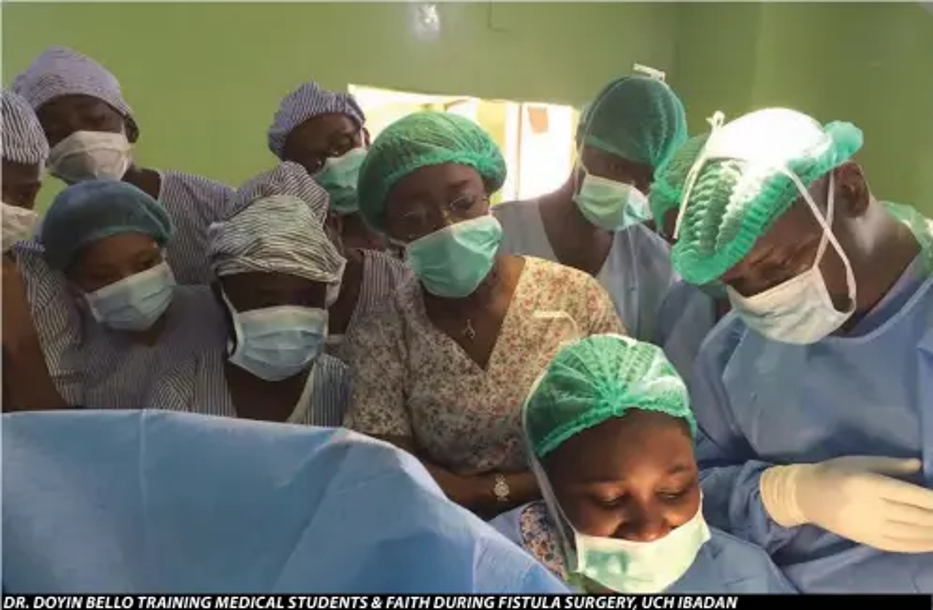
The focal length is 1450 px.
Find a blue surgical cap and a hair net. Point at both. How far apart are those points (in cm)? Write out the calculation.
Blue surgical cap: at (100, 218), depth ≈ 214.3 cm
Hair net: at (751, 184), depth ≈ 174.4 cm
Difference across the image ≈ 88.5 cm
Depth difference = 214.3 - 174.4 = 39.9 cm
Total distance = sqrt(difference across the image^2 + depth difference^2) = sqrt(88.5^2 + 39.9^2) = 97.1 cm
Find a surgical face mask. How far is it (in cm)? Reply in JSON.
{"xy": [800, 295], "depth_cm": 178.7}
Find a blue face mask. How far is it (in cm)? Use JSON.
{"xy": [276, 340], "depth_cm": 209.7}
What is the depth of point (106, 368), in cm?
218.4
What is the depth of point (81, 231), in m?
2.135
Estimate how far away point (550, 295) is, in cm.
206.9
